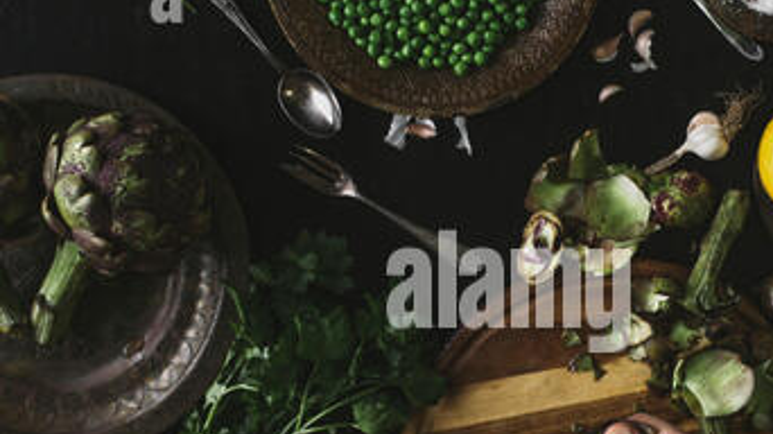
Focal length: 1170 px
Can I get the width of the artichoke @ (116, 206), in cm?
10.3
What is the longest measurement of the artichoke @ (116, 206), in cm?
15.7
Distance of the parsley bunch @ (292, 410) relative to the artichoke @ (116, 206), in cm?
17.6
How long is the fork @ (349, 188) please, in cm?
13.9
